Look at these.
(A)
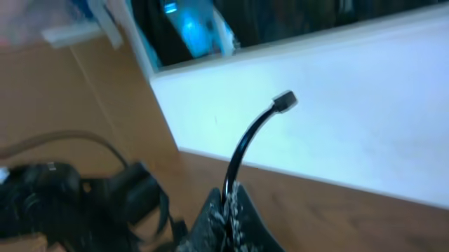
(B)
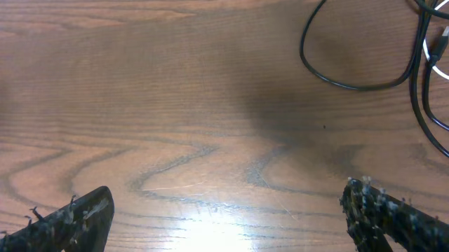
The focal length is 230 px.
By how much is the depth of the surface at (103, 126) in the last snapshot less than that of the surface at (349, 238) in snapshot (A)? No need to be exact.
16 centimetres

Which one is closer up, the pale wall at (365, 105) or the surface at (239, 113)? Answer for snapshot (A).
the pale wall at (365, 105)

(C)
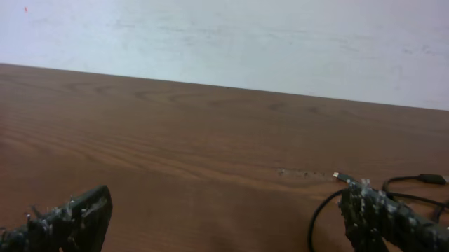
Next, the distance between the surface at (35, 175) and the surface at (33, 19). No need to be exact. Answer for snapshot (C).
about 56 centimetres

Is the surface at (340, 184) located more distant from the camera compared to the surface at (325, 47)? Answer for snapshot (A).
yep

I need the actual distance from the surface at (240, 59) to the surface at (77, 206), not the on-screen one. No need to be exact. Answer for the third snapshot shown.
about 55 centimetres

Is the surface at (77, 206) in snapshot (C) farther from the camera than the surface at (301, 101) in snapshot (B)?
nope

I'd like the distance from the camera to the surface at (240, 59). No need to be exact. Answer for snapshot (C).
about 58 centimetres

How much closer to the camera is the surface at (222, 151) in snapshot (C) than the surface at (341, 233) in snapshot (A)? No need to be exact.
9 centimetres

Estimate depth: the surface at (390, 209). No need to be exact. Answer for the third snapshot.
about 7 centimetres

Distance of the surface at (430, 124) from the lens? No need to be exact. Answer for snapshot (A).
about 41 centimetres

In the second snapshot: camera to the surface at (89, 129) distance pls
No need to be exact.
about 30 centimetres

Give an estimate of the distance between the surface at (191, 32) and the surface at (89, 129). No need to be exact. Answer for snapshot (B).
about 19 centimetres

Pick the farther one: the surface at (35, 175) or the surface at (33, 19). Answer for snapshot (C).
the surface at (33, 19)

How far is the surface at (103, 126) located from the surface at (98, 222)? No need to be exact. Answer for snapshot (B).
about 24 centimetres

